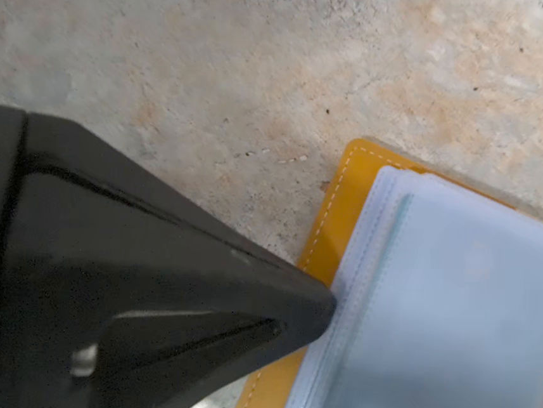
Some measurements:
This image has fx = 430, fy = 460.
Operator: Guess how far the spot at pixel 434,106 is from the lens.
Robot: It's 139 millimetres away.
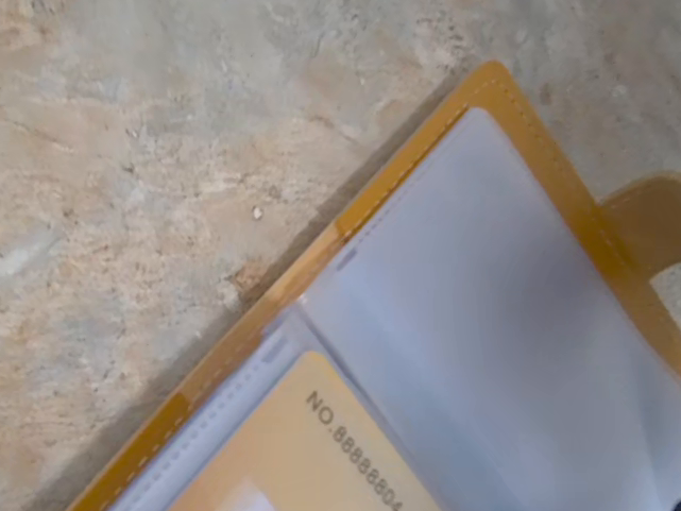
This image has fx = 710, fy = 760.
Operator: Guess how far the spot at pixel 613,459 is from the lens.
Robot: It's 162 millimetres away.
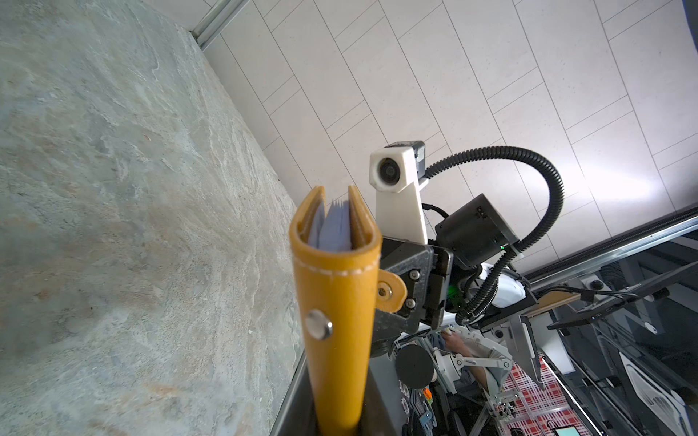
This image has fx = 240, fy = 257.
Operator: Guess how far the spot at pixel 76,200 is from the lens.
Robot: It's 246 millimetres away.
